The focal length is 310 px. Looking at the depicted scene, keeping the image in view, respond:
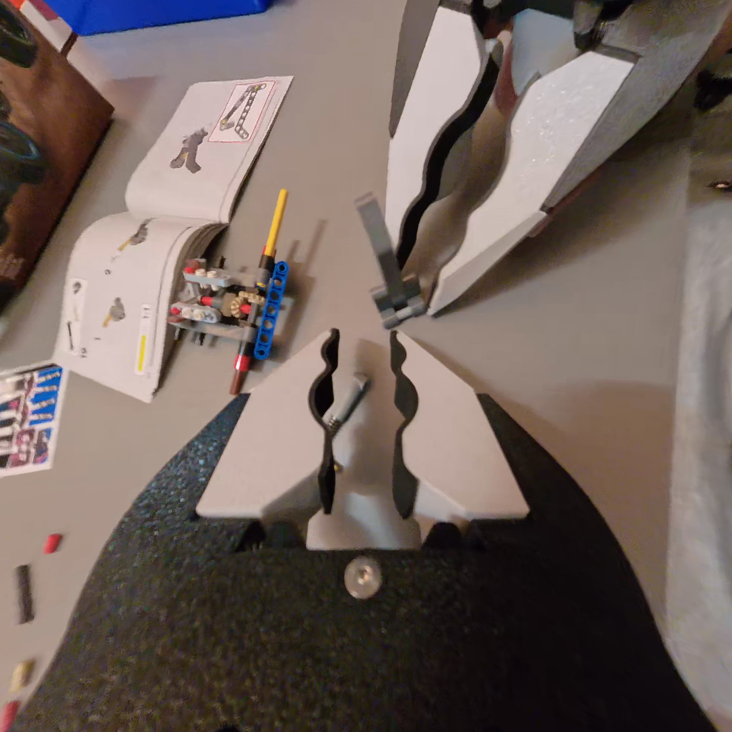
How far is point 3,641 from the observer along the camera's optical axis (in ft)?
0.585

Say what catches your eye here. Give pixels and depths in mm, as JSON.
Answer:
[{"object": "open instruction booklet", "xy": [158, 246], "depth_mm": 198}, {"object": "grey worktop", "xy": [535, 356], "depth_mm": 148}, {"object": "bent grey lego beam assembly", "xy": [390, 273], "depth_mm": 135}, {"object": "blue-and-yellow geared lego sub-assembly", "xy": [246, 292], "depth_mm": 176}]

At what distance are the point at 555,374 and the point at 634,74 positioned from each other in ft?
0.343

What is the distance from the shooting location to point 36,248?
0.856 feet

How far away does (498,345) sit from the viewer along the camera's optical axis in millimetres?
153

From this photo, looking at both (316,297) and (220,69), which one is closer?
(316,297)

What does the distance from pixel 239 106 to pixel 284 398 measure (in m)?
0.282

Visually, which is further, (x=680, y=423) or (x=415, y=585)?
(x=680, y=423)

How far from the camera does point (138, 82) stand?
29.9 cm

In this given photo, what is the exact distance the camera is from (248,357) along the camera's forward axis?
0.574 ft

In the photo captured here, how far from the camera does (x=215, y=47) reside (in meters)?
0.283

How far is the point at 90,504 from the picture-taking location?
0.188 metres

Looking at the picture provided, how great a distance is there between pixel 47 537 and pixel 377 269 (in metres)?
0.260

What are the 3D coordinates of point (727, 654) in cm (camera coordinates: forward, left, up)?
(15.0, -17.7, -14.1)

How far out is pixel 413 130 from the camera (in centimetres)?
12.5

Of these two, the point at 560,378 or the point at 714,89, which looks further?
the point at 714,89

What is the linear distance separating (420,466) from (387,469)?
83 mm

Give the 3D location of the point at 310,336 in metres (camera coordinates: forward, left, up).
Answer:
(0.181, 0.033, 0.018)
